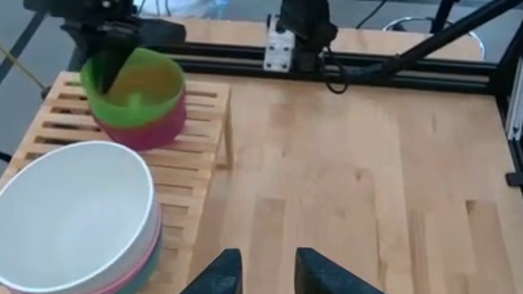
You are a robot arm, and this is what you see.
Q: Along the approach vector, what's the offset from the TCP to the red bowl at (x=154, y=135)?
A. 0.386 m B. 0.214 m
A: A
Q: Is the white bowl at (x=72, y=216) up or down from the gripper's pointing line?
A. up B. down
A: B
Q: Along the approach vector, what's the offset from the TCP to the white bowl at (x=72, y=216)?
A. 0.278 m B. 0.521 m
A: A
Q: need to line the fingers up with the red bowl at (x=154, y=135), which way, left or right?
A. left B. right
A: A
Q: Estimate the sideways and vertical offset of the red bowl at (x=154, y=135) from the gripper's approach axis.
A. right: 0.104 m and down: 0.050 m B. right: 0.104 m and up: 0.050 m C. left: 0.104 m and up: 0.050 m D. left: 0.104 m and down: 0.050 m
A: D
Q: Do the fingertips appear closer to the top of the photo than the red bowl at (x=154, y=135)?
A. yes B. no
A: B
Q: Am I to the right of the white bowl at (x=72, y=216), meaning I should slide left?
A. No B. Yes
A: B
